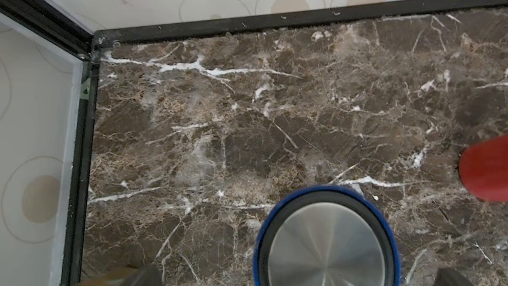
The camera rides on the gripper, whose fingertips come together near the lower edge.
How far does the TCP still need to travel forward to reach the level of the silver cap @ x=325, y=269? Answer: Around 1.8cm forward.
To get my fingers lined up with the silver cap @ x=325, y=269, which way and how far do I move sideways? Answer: Around 1.2cm right.
